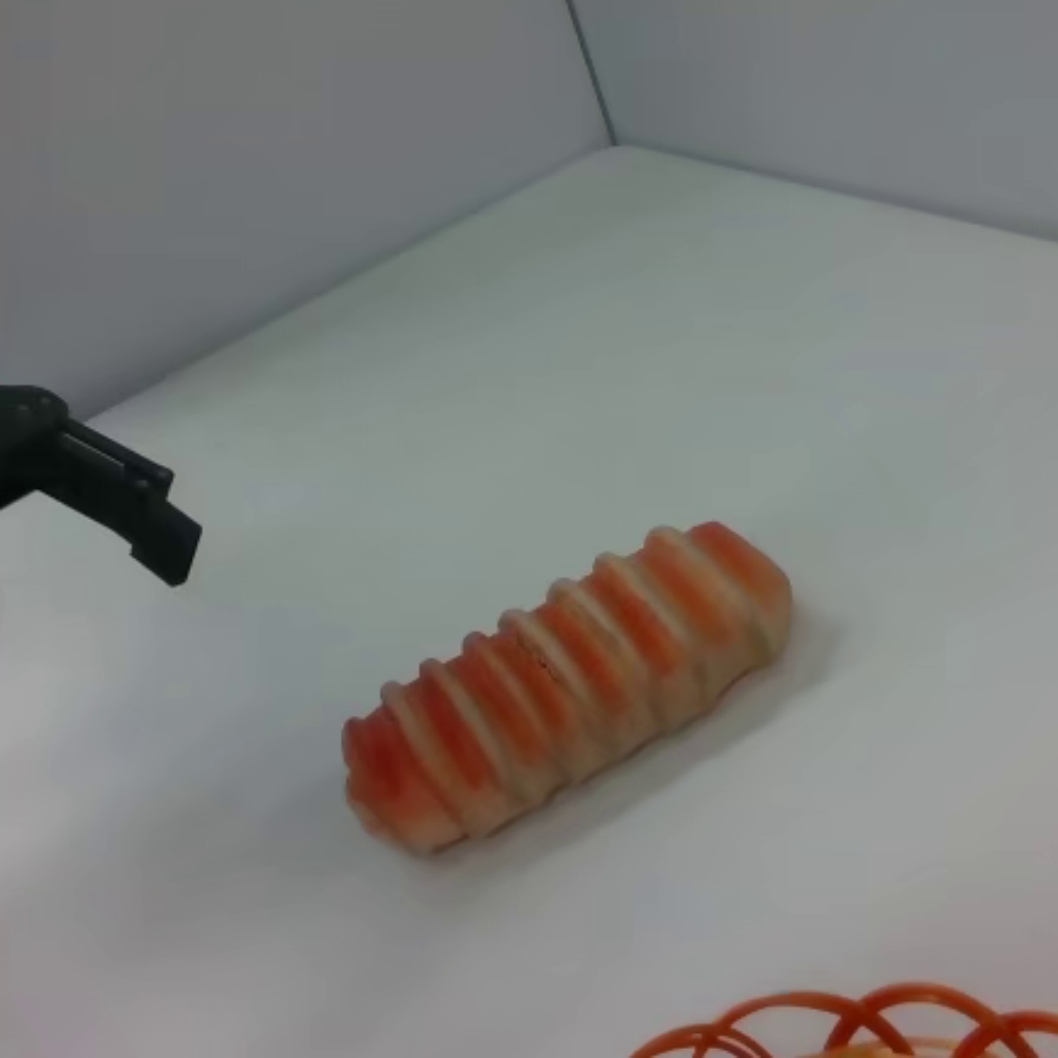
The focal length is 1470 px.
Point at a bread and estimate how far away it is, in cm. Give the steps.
Pixel: (632, 652)
Edge pixels: (352, 803), (775, 565)
Span in the image = √((775 - 352)² + (803 - 565)²) = 485 px
Actual span ≈ 14.5 cm
Depth = focal length · actual span / span in the image = 1470 · 14.5 / 485 = 43.9 cm
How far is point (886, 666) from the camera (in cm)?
43.0
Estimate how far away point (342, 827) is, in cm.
46.1
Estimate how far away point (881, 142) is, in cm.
68.3
